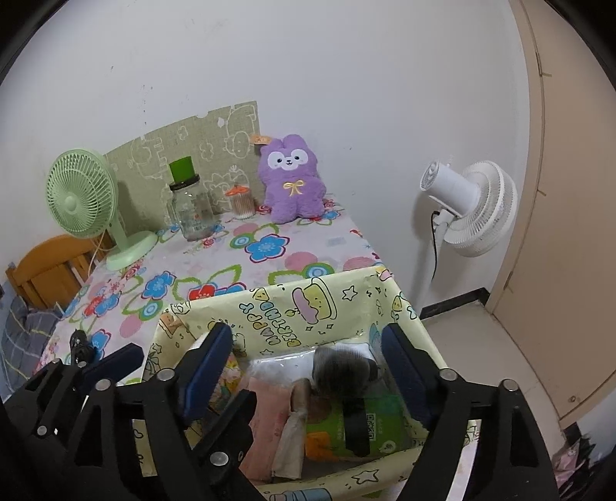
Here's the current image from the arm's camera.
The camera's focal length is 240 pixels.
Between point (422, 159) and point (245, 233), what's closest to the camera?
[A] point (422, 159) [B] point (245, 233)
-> [B]
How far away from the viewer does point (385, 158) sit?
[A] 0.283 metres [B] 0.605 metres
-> [B]
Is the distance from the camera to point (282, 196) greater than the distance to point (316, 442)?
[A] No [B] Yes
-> [B]
